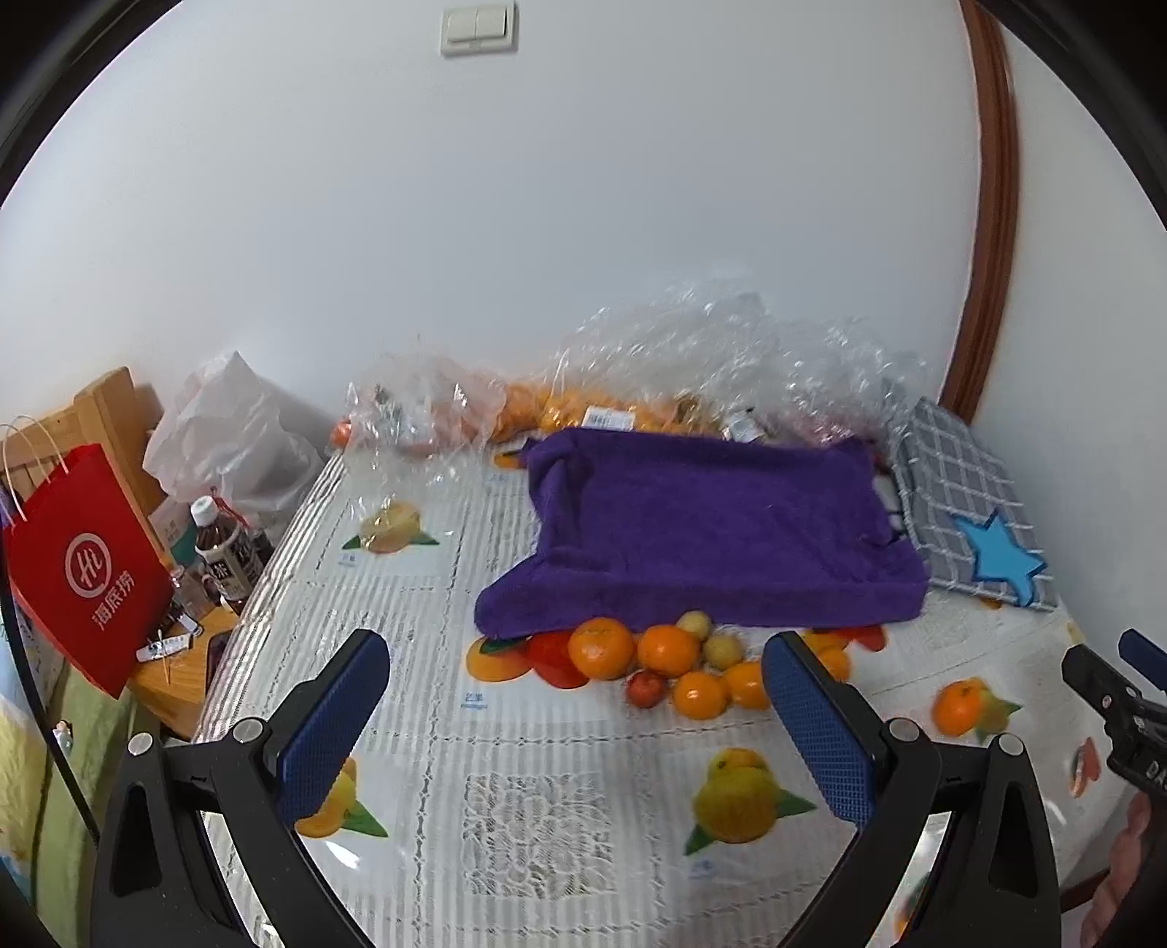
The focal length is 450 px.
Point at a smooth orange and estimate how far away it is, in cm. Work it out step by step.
Position in the image: (602, 646)
Endpoints: (567, 648), (635, 648)
Size in pixels = 635 - 567 = 68 px
True size ≈ 4.3 cm
Depth = focal length × true size / size in pixels = 450 × 4.3 / 68 = 28.5 cm
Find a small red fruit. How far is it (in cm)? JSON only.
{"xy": [646, 689], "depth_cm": 25.6}
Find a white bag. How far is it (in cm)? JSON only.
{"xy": [225, 439], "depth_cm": 41.1}
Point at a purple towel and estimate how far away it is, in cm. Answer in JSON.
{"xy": [658, 528], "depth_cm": 39.2}
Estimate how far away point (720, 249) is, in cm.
48.4
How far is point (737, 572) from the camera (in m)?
0.353
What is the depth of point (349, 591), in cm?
32.2
